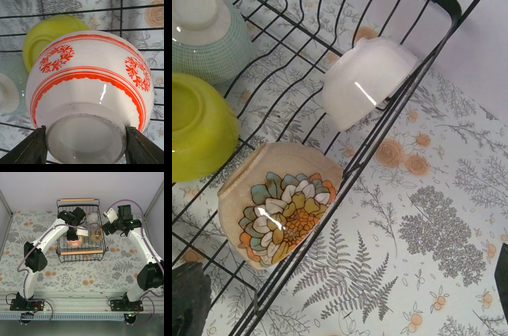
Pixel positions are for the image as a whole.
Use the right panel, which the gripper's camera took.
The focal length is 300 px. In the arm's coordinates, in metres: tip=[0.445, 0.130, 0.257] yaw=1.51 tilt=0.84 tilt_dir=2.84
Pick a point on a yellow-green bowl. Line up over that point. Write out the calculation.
Yellow-green bowl: pixel (181, 126)
Going straight down, the gripper lands at: (296, 282)
Offset right in the picture: about -0.117 m
Offset up in the picture: about 0.131 m
Picture right, in the arm's axes = (cos(yaw), sin(yaw)) = (cos(1.51), sin(1.51)) = (0.061, 0.998)
Picture up, in the arm's axes = (-sin(yaw), cos(yaw)) = (-0.998, 0.061)
Move = offset right * picture right + offset up * picture up = -0.117 * (0.061, 0.998) + 0.131 * (-0.998, 0.061) = (-0.138, -0.109) m
Target = tip + move = (0.445, 0.130) + (-0.138, -0.109) = (0.307, 0.021) m
Distance to move = sqrt((-0.138)^2 + (-0.109)^2) = 0.176 m
Already lined up (within 0.02 m)? 0.176 >= 0.02, so no
